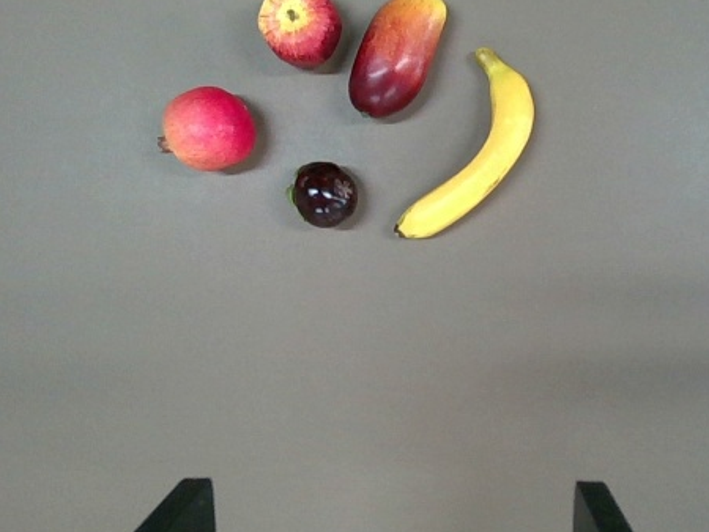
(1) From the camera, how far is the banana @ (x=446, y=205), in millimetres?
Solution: 564 mm
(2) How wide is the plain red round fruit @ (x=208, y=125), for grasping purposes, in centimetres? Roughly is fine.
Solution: 8 cm
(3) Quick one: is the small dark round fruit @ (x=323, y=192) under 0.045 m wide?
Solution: No
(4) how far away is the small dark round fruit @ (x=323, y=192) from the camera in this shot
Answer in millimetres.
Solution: 550 mm
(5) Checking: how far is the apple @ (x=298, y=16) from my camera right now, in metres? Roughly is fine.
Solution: 0.52 m
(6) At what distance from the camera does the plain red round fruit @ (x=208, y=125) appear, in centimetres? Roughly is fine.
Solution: 53 cm
